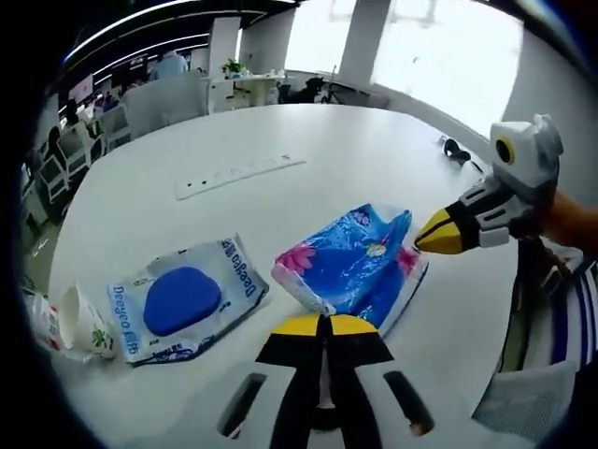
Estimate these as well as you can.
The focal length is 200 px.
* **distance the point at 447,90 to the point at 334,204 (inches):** 90.6
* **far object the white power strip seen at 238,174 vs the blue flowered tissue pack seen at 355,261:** white power strip
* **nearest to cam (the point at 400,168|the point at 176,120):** point at 400,168
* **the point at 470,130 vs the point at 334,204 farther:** point at 470,130
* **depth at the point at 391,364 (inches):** 2.4
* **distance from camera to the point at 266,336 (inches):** 7.3
